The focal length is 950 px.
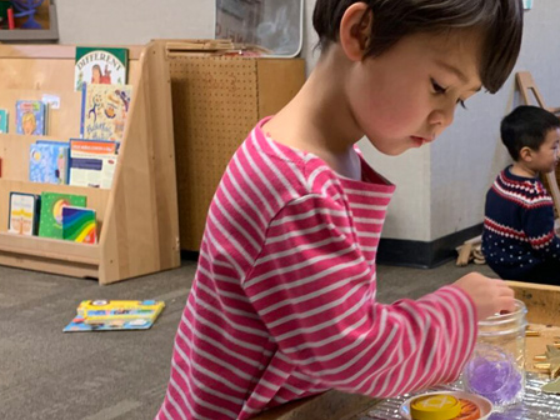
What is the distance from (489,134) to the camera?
14.5 feet

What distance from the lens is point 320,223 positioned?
835 mm

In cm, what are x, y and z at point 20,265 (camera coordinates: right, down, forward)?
(-111, 24, 438)

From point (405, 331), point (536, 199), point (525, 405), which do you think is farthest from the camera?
point (536, 199)

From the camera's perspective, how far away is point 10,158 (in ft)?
14.8

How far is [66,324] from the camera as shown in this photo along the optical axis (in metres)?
3.43

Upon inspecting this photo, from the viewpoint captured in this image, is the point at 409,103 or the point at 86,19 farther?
the point at 86,19

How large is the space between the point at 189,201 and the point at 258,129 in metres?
3.49

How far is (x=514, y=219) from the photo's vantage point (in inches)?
117

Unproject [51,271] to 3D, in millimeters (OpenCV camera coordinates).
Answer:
(-951, 264, 4250)

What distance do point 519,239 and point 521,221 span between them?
60 millimetres

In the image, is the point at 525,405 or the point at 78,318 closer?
the point at 525,405

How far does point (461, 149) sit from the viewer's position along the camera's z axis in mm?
4196

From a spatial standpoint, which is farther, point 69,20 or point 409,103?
point 69,20

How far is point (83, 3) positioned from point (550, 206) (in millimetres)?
2850

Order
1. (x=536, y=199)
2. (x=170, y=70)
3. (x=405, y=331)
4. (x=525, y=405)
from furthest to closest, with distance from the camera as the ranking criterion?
1. (x=170, y=70)
2. (x=536, y=199)
3. (x=525, y=405)
4. (x=405, y=331)

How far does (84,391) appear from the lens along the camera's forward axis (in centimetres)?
273

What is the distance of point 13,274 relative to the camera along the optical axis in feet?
14.0

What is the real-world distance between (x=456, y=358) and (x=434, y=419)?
0.35ft

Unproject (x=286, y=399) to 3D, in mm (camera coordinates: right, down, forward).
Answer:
(8, 193, 979)

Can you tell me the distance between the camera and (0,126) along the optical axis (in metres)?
4.57

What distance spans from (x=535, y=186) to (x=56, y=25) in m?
3.00

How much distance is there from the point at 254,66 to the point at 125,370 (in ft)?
5.21
